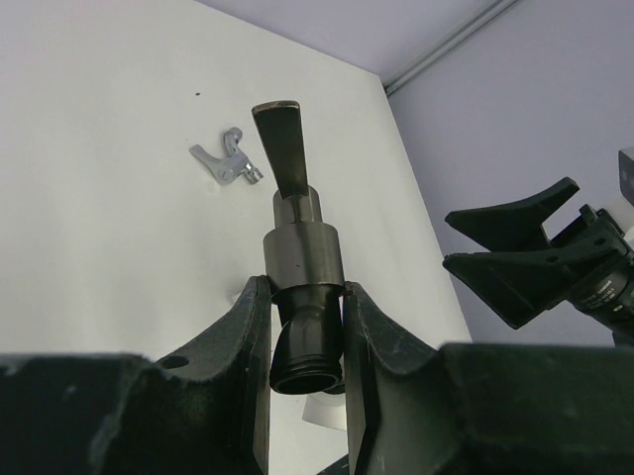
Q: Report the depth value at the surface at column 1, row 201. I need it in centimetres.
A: Looking through the camera, the surface at column 1, row 201 is about 34.3 cm away.
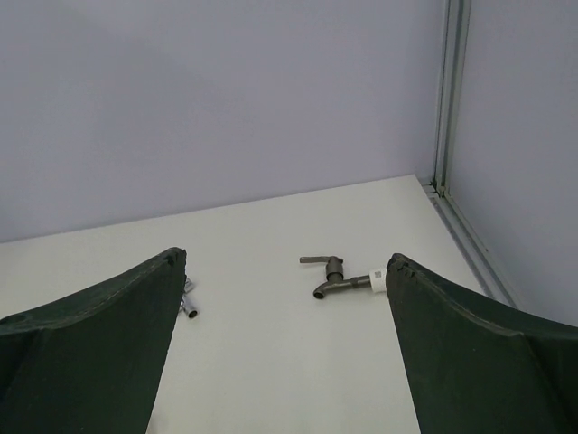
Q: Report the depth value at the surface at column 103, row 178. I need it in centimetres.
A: Looking through the camera, the surface at column 103, row 178 is about 78.3 cm away.
